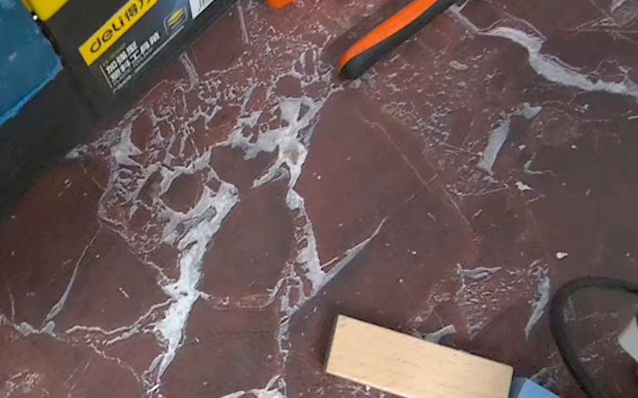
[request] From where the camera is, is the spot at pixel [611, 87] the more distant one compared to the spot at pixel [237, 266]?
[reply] Yep.
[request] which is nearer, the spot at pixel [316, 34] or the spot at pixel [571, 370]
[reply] The spot at pixel [571, 370].
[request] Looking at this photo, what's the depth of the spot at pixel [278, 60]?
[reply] 347 mm.
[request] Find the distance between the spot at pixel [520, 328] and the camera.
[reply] 324 mm.
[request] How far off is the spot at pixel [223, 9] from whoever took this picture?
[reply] 338 mm.
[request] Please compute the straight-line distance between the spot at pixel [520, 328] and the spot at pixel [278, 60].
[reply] 198 mm.
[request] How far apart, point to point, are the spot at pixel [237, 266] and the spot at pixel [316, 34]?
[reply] 144 mm.
